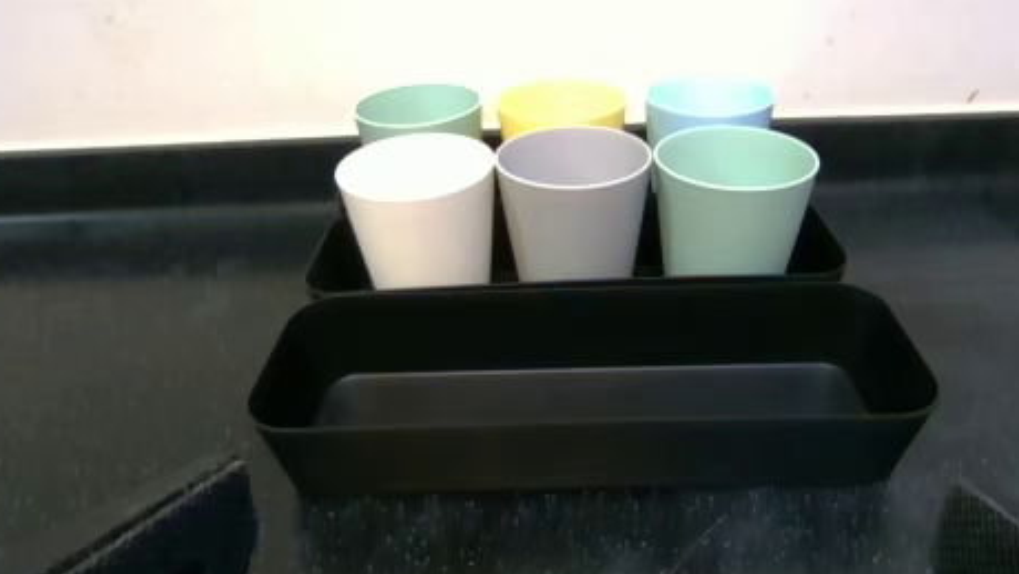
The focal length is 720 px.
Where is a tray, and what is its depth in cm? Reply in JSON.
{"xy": [756, 382], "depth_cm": 34.7}
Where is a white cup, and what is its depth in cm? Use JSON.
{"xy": [417, 178], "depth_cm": 39.1}
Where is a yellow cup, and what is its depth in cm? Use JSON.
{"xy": [559, 103], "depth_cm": 48.5}
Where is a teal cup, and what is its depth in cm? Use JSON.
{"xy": [712, 220], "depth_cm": 35.5}
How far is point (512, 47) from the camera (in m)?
0.526
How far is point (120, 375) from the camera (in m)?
0.369
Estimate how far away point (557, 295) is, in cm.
34.2
